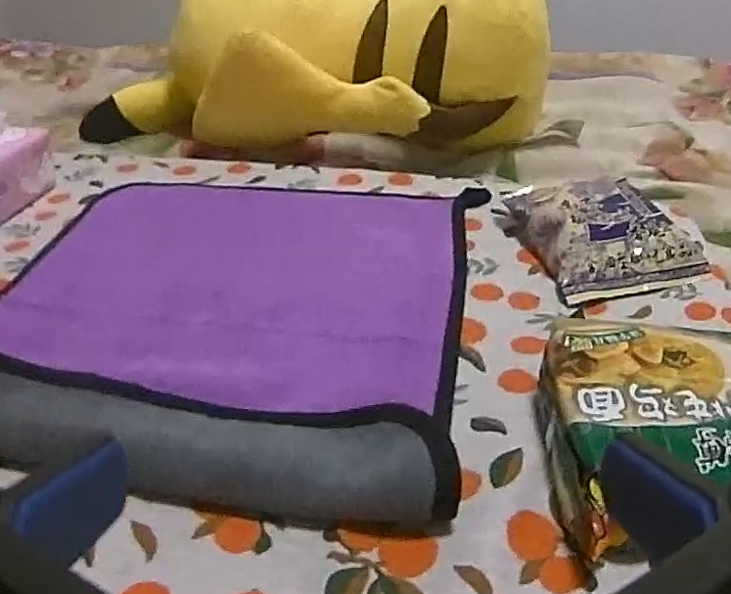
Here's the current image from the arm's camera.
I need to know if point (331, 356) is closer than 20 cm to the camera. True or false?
False
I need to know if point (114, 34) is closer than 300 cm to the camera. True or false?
True
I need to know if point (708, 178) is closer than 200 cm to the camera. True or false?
True
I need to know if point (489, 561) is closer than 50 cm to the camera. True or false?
True
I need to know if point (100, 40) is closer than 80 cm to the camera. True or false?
False
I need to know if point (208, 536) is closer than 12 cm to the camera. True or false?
False
